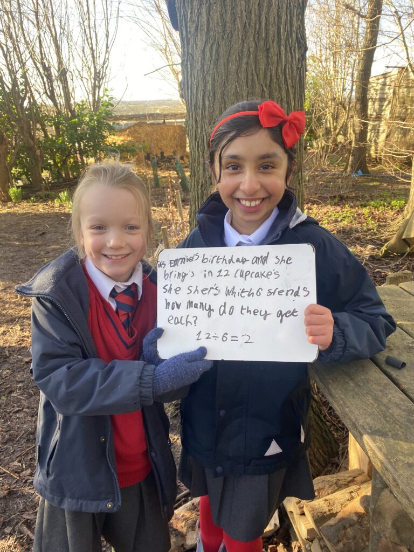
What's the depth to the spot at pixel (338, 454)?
153.4 centimetres

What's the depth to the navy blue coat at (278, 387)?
101.6 centimetres

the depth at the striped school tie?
104.3 centimetres

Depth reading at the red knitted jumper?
101.9 centimetres

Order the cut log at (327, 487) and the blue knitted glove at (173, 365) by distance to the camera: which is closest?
the blue knitted glove

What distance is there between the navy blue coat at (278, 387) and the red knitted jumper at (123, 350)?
30.0 centimetres

